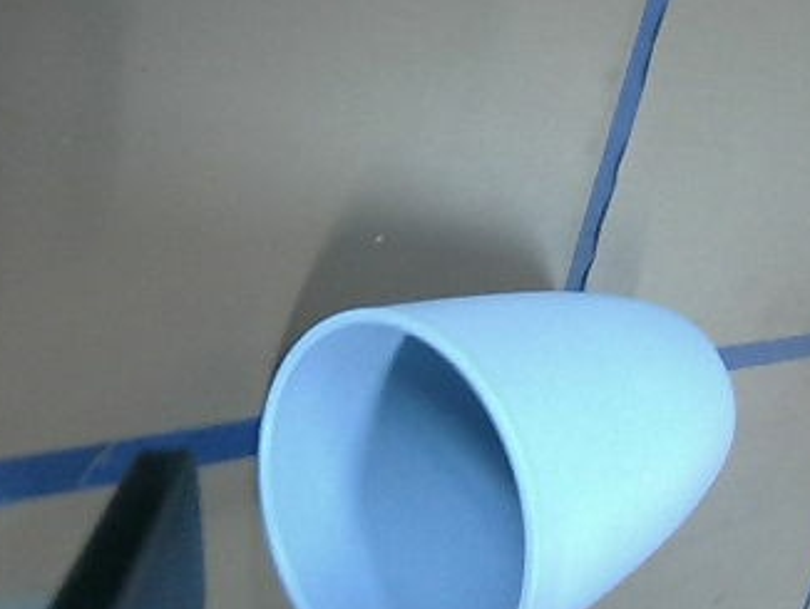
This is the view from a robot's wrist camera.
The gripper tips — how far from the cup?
5.8 inches
